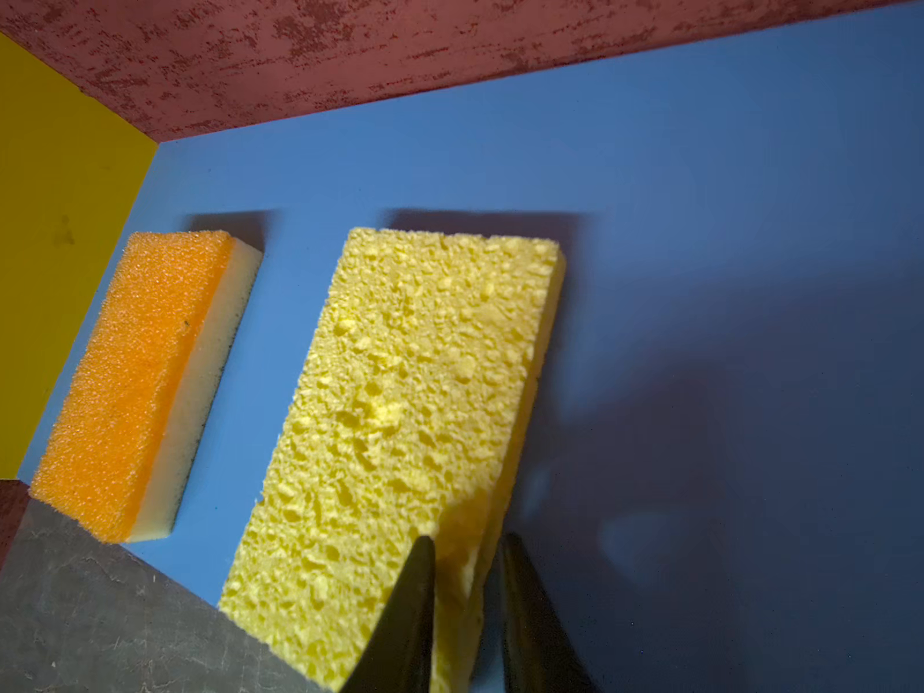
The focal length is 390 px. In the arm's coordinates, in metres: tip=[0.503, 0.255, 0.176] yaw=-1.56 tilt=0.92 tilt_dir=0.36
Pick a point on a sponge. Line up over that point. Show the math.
Sponge: at (403, 429)
Where the gripper would land: (455, 559)
Gap right in the picture ~ -0.015 m
Gap up in the picture ~ 0.029 m
Picture right, in the arm's axes = (cos(yaw), sin(yaw)) = (cos(-1.56), sin(-1.56)) = (0.011, -1.000)
Picture up, in the arm's axes = (-sin(yaw), cos(yaw)) = (1.000, 0.011)
Move = gap right * picture right + gap up * picture up = -0.015 * (0.011, -1.000) + 0.029 * (1.000, 0.011) = (0.029, 0.015) m
Goal = tip + move = (0.503, 0.255) + (0.029, 0.015) = (0.532, 0.270) m
Length of the move = sqrt(0.029**2 + 0.015**2) = 0.033 m
Already lined up (within 0.02 m)? 0.033 >= 0.02, so no
